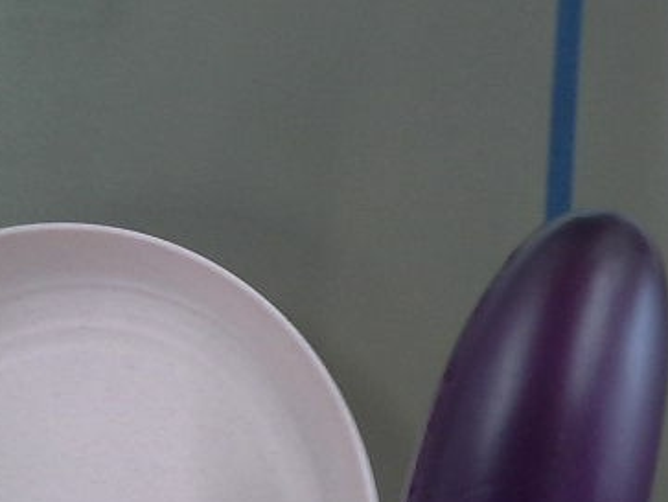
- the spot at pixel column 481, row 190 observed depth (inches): 12.4
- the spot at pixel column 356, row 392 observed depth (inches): 11.7
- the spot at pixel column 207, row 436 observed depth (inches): 11.8
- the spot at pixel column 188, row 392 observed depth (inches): 12.0
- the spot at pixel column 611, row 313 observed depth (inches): 4.7
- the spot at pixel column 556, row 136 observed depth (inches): 12.4
